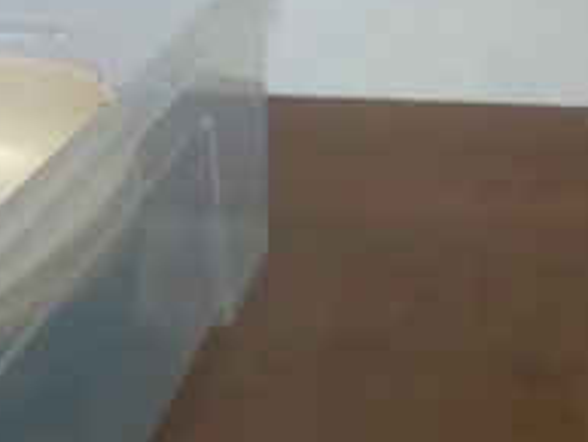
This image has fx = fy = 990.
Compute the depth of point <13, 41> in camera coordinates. 47.8 cm.
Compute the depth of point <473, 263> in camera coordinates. 45.8 cm.
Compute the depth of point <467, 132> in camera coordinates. 58.3 cm.
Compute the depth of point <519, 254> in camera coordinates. 46.2 cm.
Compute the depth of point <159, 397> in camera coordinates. 37.8 cm.
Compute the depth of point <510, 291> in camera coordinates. 43.8 cm.
